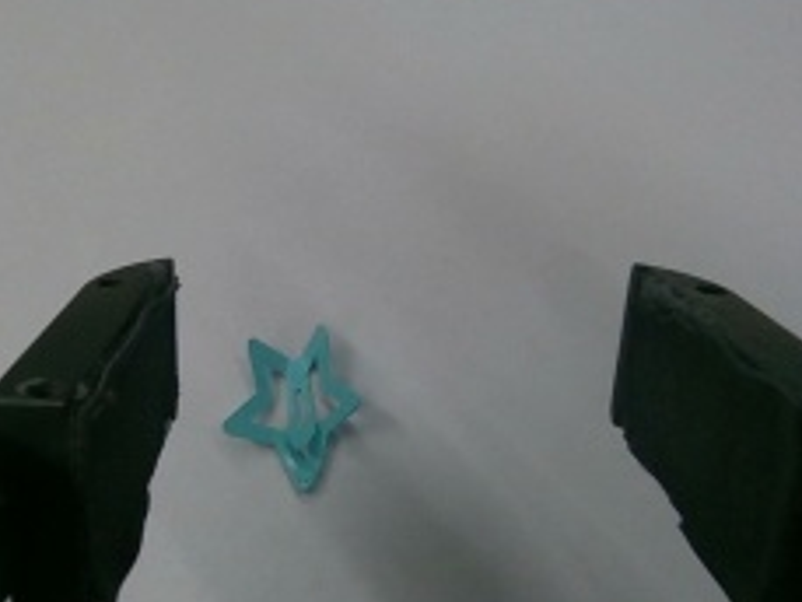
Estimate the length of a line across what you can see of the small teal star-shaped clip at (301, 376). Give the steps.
Real size ≈ 2.3 cm
Endpoints: (267, 443), (324, 335)
Apparent size = √((324 − 267)² + (443 − 335)²) = 122 px
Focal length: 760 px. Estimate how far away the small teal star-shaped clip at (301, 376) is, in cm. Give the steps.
Depth = focal length × real size ÷ apparent size = 760 × 2.3 ÷ 122 = 14.3 cm
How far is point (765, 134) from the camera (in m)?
0.159
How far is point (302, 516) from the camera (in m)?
0.132
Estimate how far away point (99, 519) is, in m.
0.068
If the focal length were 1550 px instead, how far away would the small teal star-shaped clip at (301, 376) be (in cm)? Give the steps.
Depth = focal length × real size ÷ apparent size = 1550 × 2.3 ÷ 122 = 29.2 cm
